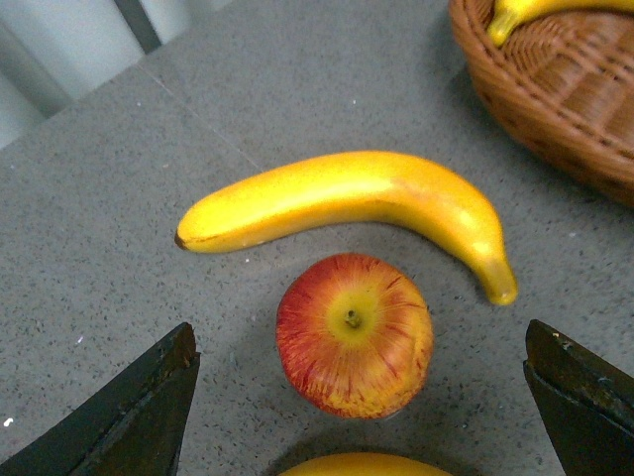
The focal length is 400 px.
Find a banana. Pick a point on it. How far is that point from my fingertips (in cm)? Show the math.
Where the fingertips would meet: pixel (351, 326), depth ≈ 10.2 cm
Banana: pixel (410, 192), depth ≈ 21.4 cm
Ahead = object depth - fingertip depth = 21.4 - 10.2 = 11.2 cm
Right of the fingertips ≈ 4.2 cm
Down from the fingertips ≈ -4.9 cm
Total distance = √(ahead² + right² + down²) = √(11.2² + 4.2² + (-4.9)²) = 12.9 cm
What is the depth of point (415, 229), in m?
0.227
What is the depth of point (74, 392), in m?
0.220
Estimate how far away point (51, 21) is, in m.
0.309
